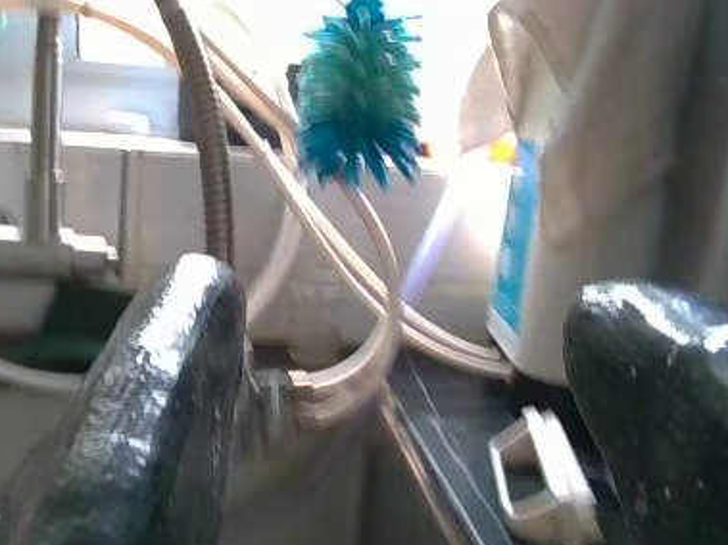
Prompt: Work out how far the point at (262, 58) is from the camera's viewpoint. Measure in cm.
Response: 48.6 cm

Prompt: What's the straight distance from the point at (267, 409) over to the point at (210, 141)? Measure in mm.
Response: 120 mm

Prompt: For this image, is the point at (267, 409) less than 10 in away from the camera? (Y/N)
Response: N

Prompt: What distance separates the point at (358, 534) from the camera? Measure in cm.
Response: 46.1 cm

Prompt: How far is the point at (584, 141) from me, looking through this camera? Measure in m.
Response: 0.364 m

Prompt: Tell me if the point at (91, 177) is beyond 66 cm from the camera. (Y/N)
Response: N

